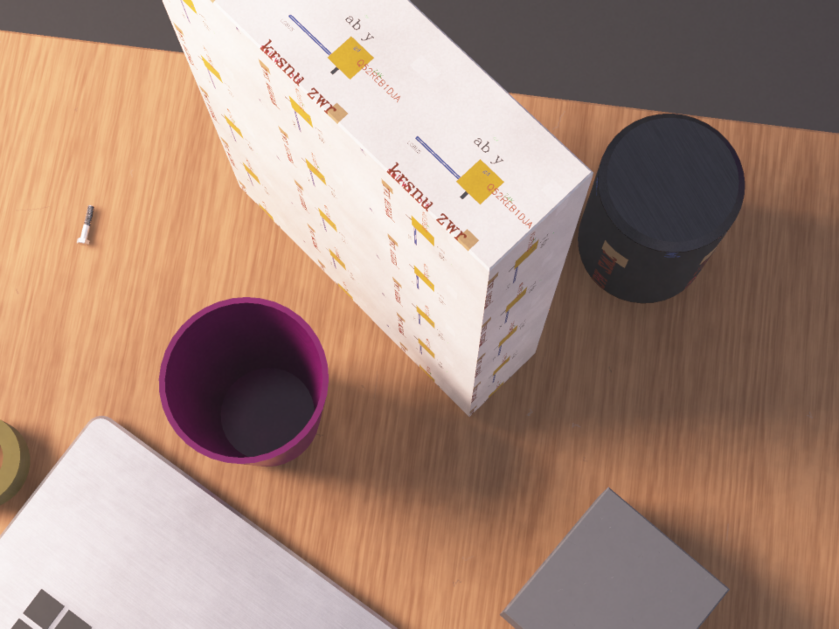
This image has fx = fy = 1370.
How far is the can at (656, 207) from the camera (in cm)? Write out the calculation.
Real size ≈ 7.1 cm
Endpoints: (598, 168), (716, 247)
Size in pixels = √((716 - 598)² + (247 - 168)²) = 142 px
Distance = focal length · real size / size in pixels = 1370 · 7.1 / 142 = 68.5 cm
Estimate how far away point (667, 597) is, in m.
0.694
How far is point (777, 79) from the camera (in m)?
1.578
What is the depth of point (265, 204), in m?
0.779
